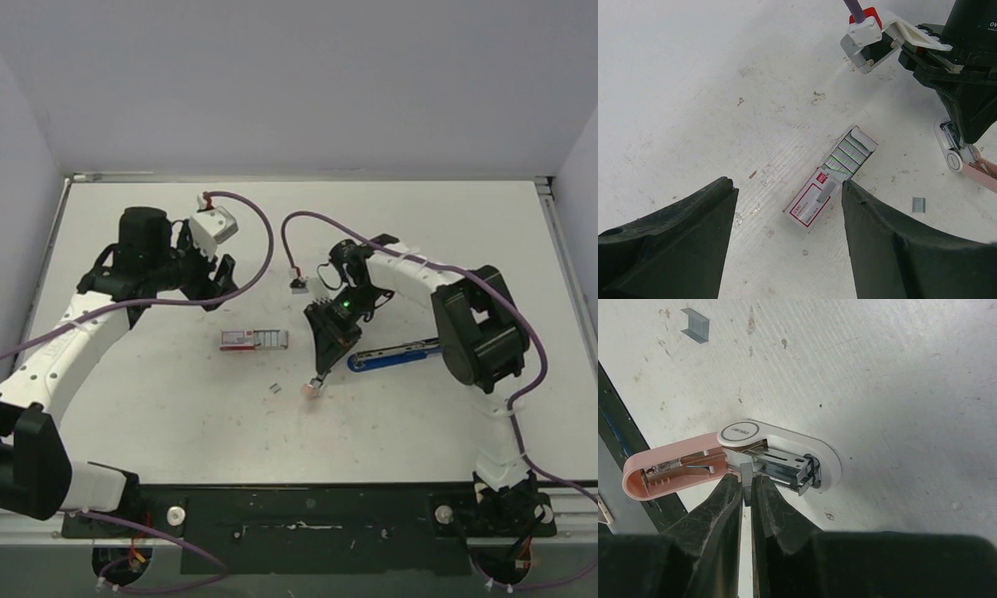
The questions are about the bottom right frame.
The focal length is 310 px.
**Question:** Please tell me whether the opened pink-and-white stapler @ <773, 453> or the spot at <807, 371> is farther from the camera.
**Answer:** the opened pink-and-white stapler @ <773, 453>

**Question:** Could you work out the distance between the opened pink-and-white stapler @ <773, 453> and the spot at <885, 510>? (Unit: centimetres) A rough figure will do. Don't use digits.
**Answer:** six centimetres

**Question:** The spot at <661, 333> is further than the spot at <885, 510> by how much? (Unit: centimetres) A rough figure will do. Don't use digits.
**Answer:** four centimetres

